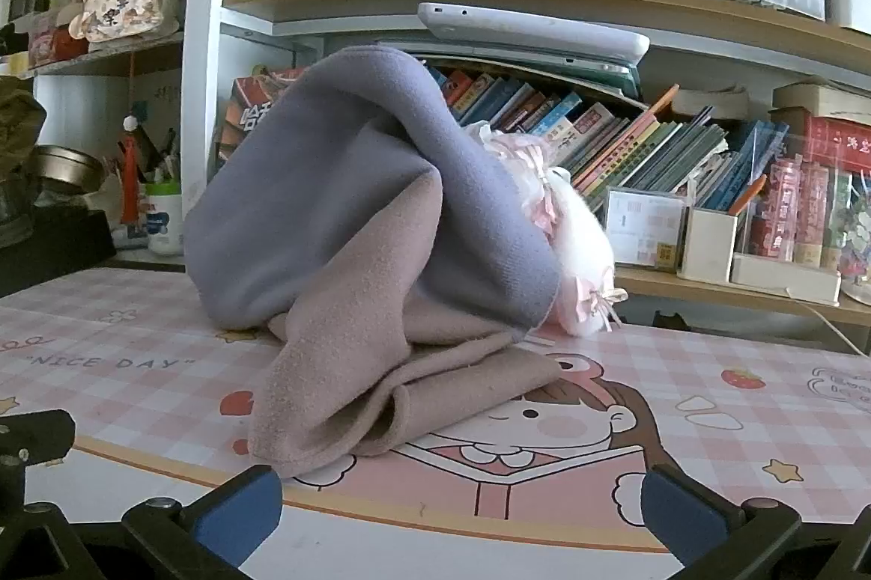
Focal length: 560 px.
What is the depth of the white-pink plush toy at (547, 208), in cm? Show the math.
Real size ≈ 18.4 cm
Edge pixels: (515, 134), (600, 329)
Size in the image = √((600 − 515)² + (329 − 134)²) = 213 px
Distance = focal length × real size ÷ size in the image = 560 × 18.4 ÷ 213 = 48.4 cm
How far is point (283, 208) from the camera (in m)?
0.417
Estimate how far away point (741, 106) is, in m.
0.582
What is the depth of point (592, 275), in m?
0.458
